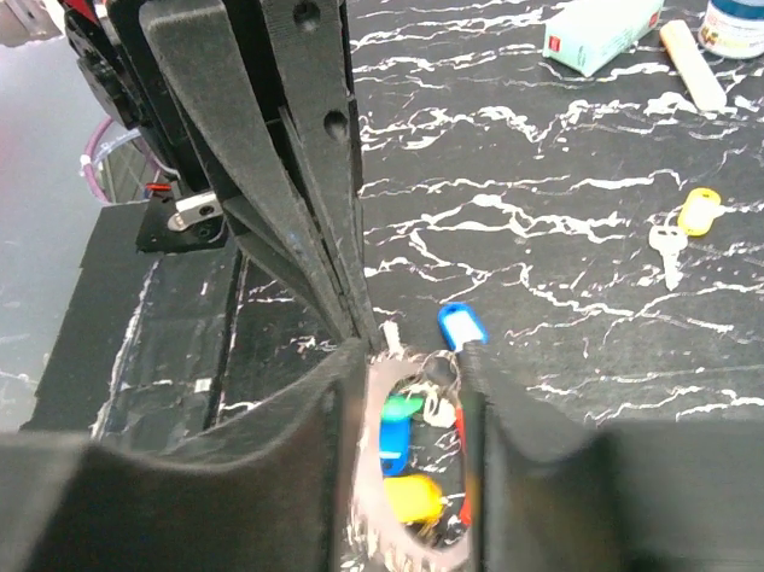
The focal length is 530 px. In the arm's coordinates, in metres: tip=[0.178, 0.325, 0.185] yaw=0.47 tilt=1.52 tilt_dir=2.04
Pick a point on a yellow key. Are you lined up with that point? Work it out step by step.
Yellow key: pixel (701, 209)
Where the gripper would land if lowered vertically: (444, 504)
Offset right in the picture ≈ 0.194 m
Offset up in the picture ≈ 0.196 m
Picture right, in the arm's axes = (cos(yaw), sin(yaw)) = (cos(0.47), sin(0.47)) = (0.892, 0.453)
Picture up, in the arm's axes = (-sin(yaw), cos(yaw)) = (-0.453, 0.892)
Move = offset right * picture right + offset up * picture up = 0.194 * (0.892, 0.453) + 0.196 * (-0.453, 0.892) = (0.084, 0.263) m
Target = tip + move = (0.178, 0.325) + (0.084, 0.263) = (0.262, 0.588) m
Distance to move = sqrt(0.084^2 + 0.263^2) = 0.276 m
Lined up (within 0.02 m)? 0.276 >= 0.02, so no
